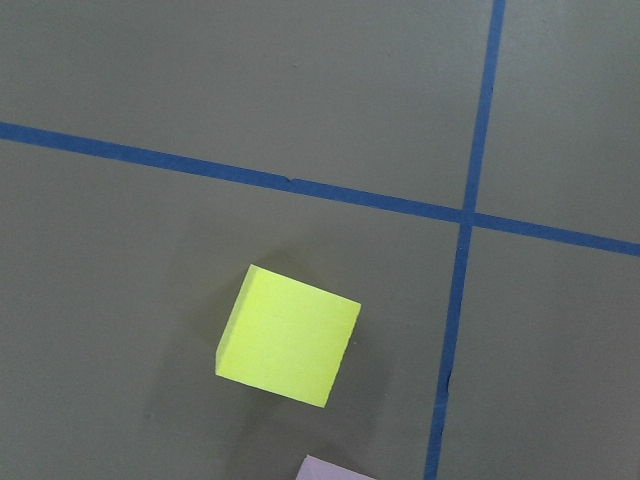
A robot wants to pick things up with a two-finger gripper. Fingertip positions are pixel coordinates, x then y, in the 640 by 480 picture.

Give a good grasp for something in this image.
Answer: [[217, 305], [347, 351]]

